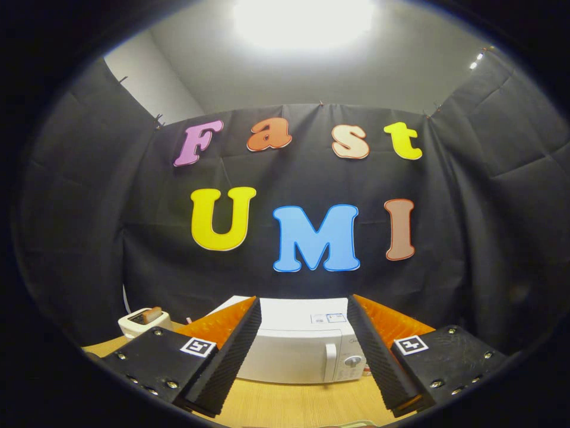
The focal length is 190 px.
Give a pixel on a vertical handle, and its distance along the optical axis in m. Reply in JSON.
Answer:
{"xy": [331, 362], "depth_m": 0.295}

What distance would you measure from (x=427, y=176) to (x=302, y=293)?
840 mm

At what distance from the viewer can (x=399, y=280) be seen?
26.35 inches

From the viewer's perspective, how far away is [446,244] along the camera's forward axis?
25.25 inches

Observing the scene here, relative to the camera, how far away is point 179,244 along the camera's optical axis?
29.83 inches

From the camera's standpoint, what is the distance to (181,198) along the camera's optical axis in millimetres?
819

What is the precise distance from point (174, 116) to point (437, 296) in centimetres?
266.2

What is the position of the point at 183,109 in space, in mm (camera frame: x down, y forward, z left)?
(-1371, 1683, 1202)

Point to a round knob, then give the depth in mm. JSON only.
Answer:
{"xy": [355, 360], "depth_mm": 286}

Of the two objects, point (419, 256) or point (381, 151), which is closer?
point (419, 256)

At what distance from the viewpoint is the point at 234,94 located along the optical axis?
1.89 meters

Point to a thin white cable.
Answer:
(125,300)

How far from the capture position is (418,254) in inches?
26.72

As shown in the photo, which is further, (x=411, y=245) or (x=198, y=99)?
(x=198, y=99)

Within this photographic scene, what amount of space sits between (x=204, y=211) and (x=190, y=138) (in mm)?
519

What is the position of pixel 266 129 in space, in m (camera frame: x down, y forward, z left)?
(-0.490, 0.906, 0.102)

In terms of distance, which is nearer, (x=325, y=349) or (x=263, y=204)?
(x=325, y=349)

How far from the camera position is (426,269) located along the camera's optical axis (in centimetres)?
65.4

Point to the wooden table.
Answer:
(288, 404)

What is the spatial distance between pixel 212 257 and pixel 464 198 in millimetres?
1177

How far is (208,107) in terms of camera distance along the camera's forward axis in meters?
2.07

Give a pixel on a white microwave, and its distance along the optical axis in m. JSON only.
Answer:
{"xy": [300, 351], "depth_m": 0.321}

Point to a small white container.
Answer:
[143,321]
